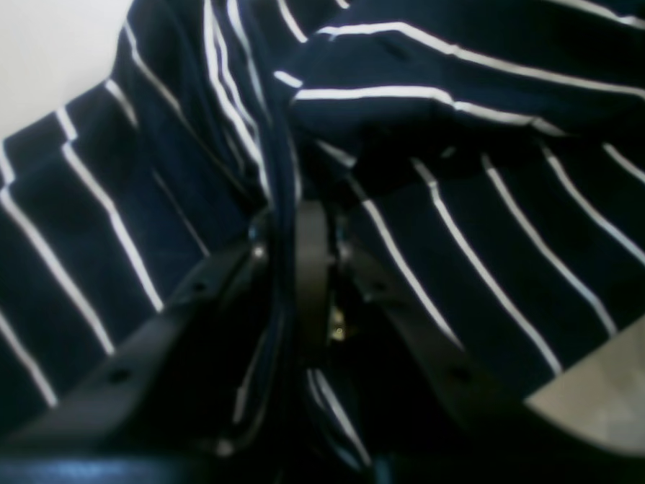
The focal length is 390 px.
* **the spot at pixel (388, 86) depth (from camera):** 13.9 cm
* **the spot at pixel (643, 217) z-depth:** 15.1 cm
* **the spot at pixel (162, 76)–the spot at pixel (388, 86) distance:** 8.4 cm
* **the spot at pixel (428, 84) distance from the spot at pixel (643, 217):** 9.4 cm
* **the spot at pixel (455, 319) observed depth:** 14.1 cm
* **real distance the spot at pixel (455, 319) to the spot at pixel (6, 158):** 18.5 cm
